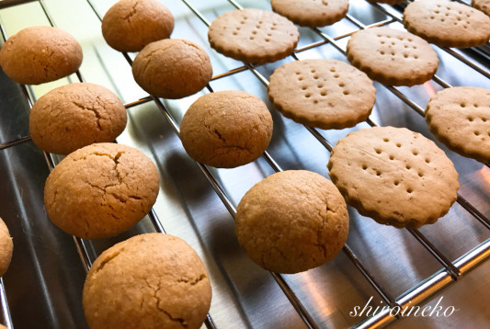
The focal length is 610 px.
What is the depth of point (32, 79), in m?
0.262
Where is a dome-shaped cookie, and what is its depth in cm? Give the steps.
Location: (101, 190)
Edges: (46, 209), (157, 172)
Span in the image = sqrt((157 - 46)^2 + (209 - 172)^2) = 117 px
Physical span ≈ 4.0 cm
Depth = focal length * physical span / span in the image = 610 * 4.0 / 117 = 20.9 cm
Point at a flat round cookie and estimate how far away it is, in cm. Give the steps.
Location: (393, 175)
Edges: (331, 153), (455, 198)
Span in the image = sqrt((455 - 331)^2 + (198 - 153)^2) = 132 px
Physical span ≈ 5.0 cm
Depth = focal length * physical span / span in the image = 610 * 5.0 / 132 = 23.1 cm
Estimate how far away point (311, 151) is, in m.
0.264
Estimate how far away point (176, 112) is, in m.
0.277
